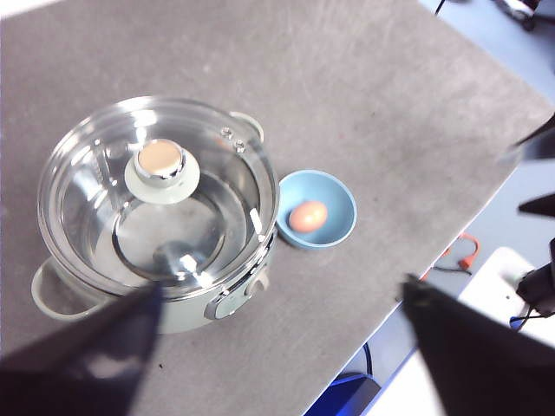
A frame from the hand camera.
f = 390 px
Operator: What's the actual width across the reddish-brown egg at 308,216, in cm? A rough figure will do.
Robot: 5cm
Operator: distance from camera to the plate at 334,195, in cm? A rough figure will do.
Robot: 56cm
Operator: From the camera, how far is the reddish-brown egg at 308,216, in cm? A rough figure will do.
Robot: 54cm
